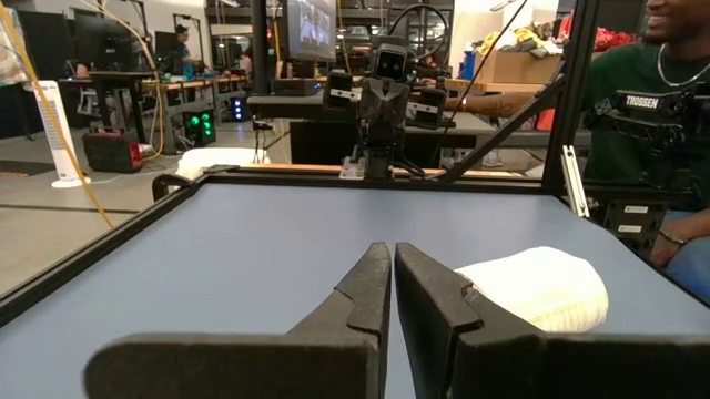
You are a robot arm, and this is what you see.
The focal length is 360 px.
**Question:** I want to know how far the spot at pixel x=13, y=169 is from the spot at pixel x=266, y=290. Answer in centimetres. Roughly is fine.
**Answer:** 516 cm.

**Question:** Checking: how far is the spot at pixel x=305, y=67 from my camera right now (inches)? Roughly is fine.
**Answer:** 50 in.

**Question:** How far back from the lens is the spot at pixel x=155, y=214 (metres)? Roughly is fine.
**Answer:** 0.60 m.

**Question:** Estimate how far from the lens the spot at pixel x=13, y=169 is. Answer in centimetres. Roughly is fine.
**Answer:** 395 cm.

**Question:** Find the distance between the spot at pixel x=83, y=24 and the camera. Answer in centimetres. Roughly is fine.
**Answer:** 363 cm.

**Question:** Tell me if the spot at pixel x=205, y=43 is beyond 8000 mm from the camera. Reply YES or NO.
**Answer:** NO.

